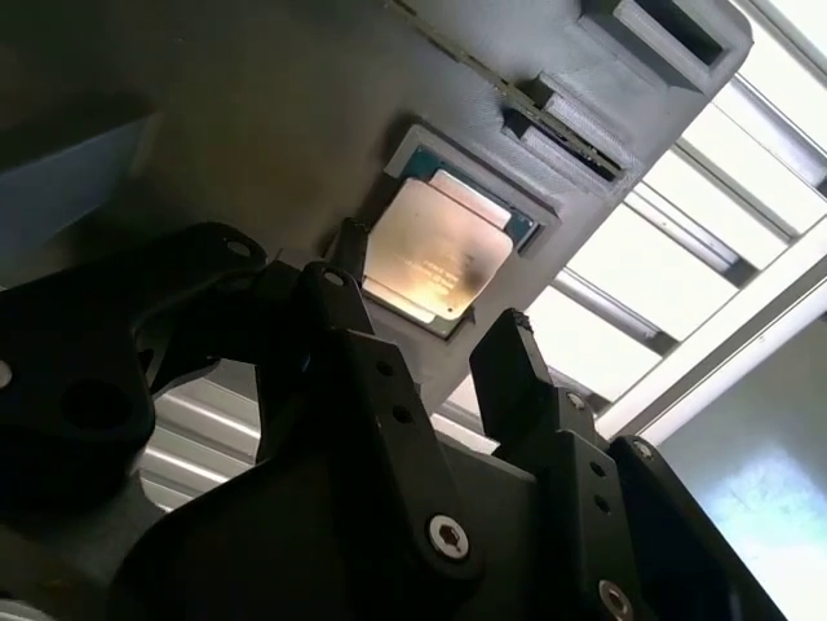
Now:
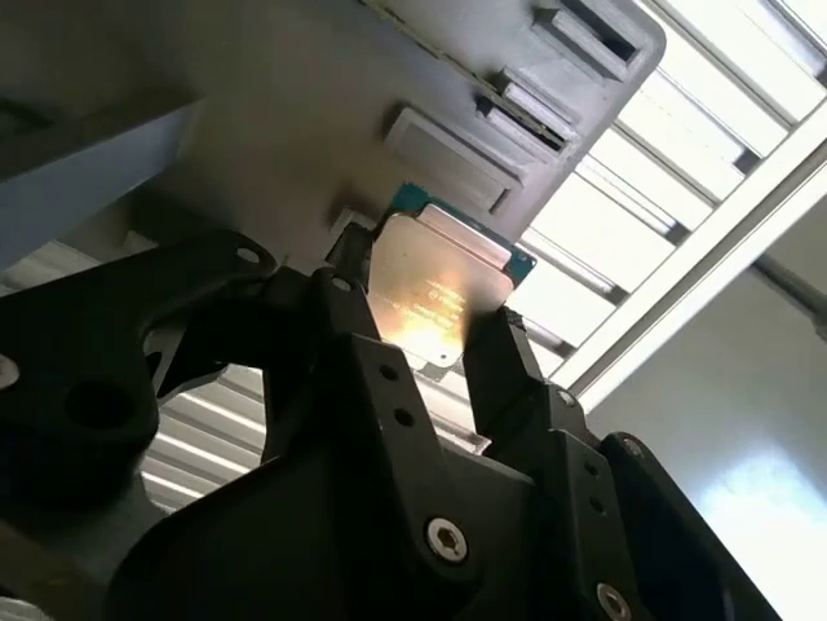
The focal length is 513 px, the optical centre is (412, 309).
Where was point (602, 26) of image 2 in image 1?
[682, 20]
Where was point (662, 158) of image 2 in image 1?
[730, 184]
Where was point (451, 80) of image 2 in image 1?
[474, 88]
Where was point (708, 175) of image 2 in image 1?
[786, 204]
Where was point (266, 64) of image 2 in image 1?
[236, 67]
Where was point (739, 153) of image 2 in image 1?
[824, 175]
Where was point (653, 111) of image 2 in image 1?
[723, 128]
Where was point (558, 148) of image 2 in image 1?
[612, 177]
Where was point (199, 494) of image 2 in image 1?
hidden
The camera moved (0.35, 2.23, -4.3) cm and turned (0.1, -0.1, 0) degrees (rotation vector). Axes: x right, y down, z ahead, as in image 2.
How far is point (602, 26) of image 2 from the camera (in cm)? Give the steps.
Same point in image 1: (682, 20)
Lens distortion: small
Without the rotation = (682, 20) rotated by (-0.1, 0.1, 0) degrees = (683, 21)
Disparity in x = 683 - 602 = 81 px
Pixels from centre = 683 - 412 = 271 px
Depth = (focal length × move right - pixels from centre × move ahead) / disparity = (513 × 0.35 - 271 × (-4.3)) / 81 = (179.55 - (-1165.3)) / 81 = 1344.85 / 81 = 16.6 cm
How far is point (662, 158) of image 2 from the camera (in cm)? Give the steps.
Same point in image 1: (730, 184)
Lens distortion: small
Without the rotation = (730, 184) rotated by (-0.1, 0.1, 0) degrees = (731, 185)
Disparity in x = 731 - 662 = 69 px
Pixels from centre = 731 - 412 = 319 px
Depth = (focal length × move right - pixels from centre × move ahead) / disparity = (513 × 0.35 - 319 × (-4.3)) / 69 = (179.55 - (-1371.7)) / 69 = 1551.25 / 69 = 22.5 cm
